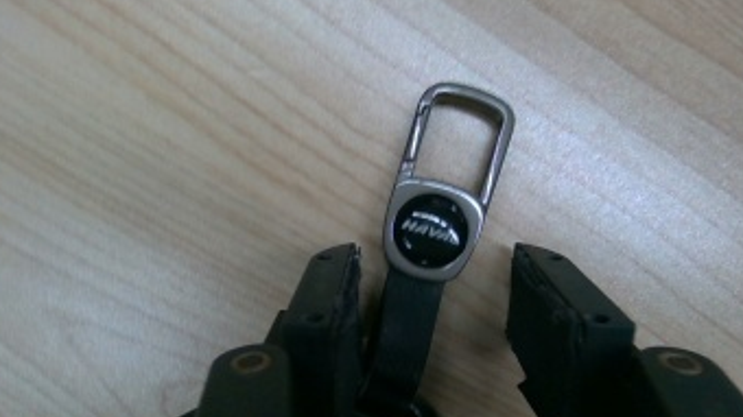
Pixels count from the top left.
The silver carabiner clip at (435, 217) — how wide is it in reality? Answer in cm.

Approx. 2.1cm

From where this photo was taken, how far away is the silver carabiner clip at (435, 217)? Answer in cm.

Approx. 10.1cm

Estimate the physical length of the silver carabiner clip at (435, 217) from the picture. Answer in cm.

Approx. 4.3cm

